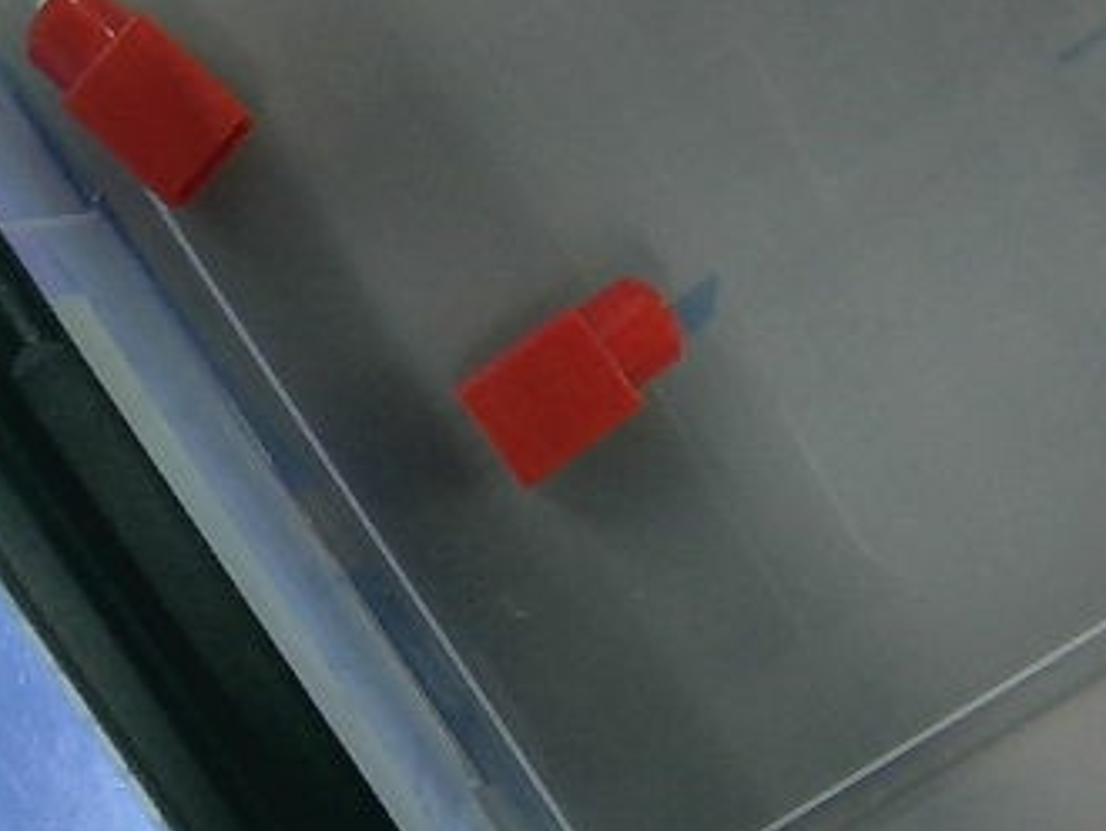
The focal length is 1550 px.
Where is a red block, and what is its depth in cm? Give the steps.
Location: (132, 82)
Edge pixels: (46, 5), (217, 166)
Span in the image = √((217 − 46)² + (166 − 5)²) = 235 px
Actual span ≈ 5.9 cm
Depth = focal length × actual span / span in the image = 1550 × 5.9 / 235 = 38.9 cm
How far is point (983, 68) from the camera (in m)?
0.416
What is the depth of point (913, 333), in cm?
42.5
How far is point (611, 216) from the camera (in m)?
0.423
